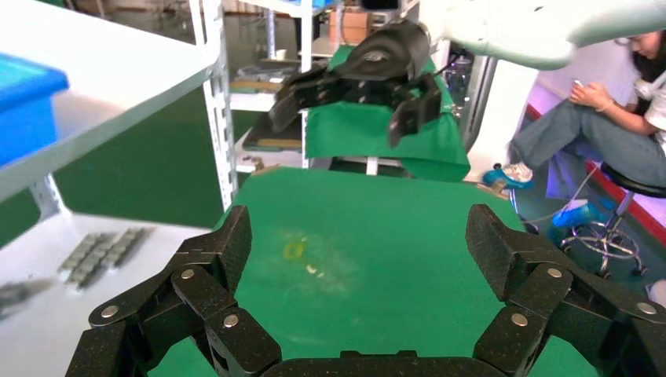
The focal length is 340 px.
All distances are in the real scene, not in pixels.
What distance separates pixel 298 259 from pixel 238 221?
0.449 metres

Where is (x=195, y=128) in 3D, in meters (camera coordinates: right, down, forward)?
(-1.118, -0.522, 2.765)

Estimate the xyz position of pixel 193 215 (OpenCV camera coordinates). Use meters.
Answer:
(-0.772, 0.126, 1.877)

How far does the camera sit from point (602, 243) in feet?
5.908

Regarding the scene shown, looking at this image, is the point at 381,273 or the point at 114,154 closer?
the point at 381,273

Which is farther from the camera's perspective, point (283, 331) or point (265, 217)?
point (265, 217)

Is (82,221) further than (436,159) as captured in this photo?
No

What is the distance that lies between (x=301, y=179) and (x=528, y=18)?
1.685ft

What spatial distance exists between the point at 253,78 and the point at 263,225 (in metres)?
1.201

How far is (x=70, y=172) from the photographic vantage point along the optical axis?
2.161 m

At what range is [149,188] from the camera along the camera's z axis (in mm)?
2060

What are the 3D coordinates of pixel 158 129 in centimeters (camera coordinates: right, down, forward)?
(-139.7, -49.9, 270.5)

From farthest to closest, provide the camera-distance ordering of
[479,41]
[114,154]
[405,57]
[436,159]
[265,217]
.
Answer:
[114,154] > [436,159] > [265,217] > [479,41] > [405,57]

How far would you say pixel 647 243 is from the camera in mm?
1915

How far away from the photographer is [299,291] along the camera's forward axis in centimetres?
52.1

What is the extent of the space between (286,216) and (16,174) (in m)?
0.434

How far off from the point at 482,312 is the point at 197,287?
1.674 feet

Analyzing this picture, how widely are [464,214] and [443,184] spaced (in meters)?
0.120

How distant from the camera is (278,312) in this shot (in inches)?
19.14

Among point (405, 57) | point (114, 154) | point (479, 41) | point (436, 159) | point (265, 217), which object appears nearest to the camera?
point (405, 57)

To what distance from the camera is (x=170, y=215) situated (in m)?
1.867

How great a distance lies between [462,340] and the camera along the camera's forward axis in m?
0.468

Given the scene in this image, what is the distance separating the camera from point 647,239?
1.947m
